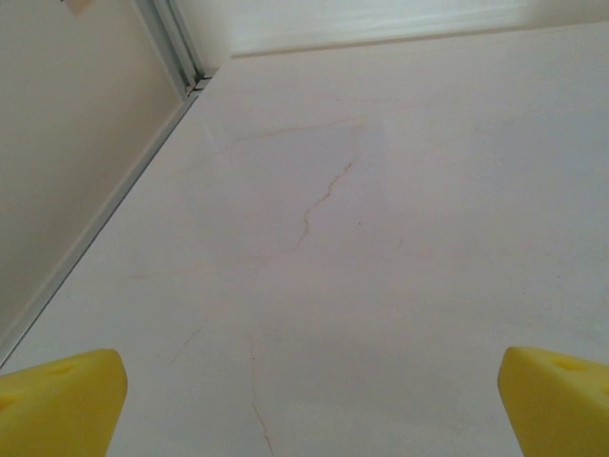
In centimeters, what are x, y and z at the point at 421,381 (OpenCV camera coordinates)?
(5.9, 7.8, 18.9)

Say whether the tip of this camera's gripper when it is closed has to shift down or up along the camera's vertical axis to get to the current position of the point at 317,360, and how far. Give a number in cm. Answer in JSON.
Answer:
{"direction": "down", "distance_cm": 3.9}

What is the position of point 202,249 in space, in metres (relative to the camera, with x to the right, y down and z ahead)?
(-0.077, 0.017, 0.282)

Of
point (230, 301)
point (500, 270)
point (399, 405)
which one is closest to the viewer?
point (399, 405)

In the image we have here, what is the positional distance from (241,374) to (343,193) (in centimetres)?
15.1

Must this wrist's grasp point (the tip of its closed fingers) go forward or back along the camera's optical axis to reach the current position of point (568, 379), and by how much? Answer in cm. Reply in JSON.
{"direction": "back", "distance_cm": 2.3}

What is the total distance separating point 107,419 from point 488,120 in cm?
33.5

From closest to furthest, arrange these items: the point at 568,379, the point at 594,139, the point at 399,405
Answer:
the point at 568,379
the point at 399,405
the point at 594,139

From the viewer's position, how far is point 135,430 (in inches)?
7.89

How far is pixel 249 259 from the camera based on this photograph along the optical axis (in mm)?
266

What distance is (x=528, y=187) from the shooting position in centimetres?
26.0

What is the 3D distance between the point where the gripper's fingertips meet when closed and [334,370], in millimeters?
117

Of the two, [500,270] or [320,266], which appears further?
[320,266]

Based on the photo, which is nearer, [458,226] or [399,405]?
[399,405]

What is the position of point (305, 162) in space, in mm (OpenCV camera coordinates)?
(1, -57, 327)

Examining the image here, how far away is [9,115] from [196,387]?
29.0 cm

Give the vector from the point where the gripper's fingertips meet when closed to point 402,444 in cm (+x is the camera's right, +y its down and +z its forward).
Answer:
(4.4, 6.6, 7.9)

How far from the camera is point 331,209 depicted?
283mm

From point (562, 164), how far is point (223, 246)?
10.03 inches

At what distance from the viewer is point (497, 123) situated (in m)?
0.311

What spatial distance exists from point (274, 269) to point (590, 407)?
0.203 meters

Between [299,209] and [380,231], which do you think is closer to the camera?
[380,231]

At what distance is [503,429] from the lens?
0.552 ft

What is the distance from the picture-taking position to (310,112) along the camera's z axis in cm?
37.9

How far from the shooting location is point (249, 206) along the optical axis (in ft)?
0.995

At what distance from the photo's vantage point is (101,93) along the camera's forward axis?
0.412m
